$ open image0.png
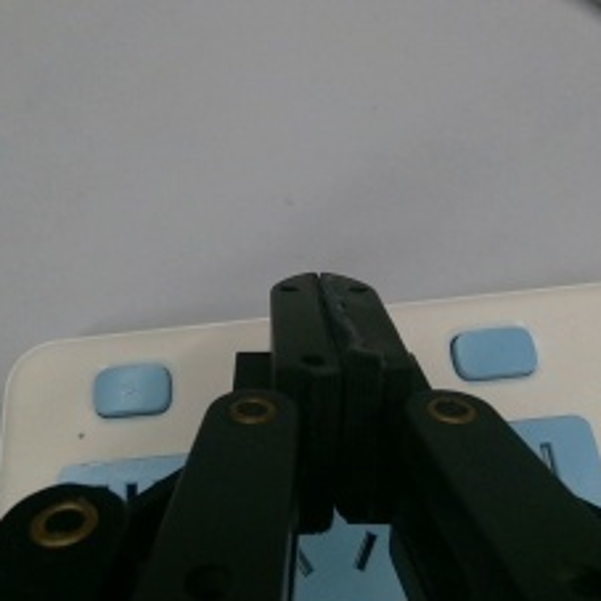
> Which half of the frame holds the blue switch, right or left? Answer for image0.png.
left
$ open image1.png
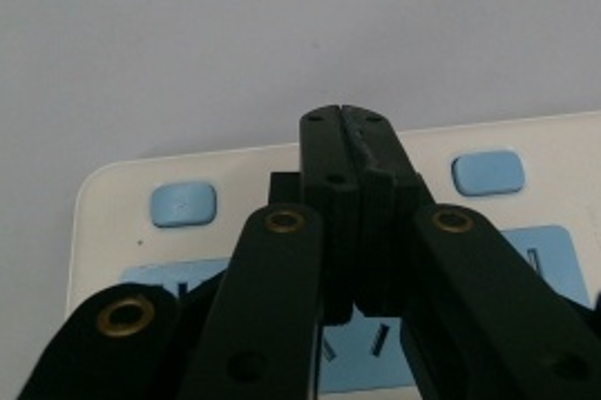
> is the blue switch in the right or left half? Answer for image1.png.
left
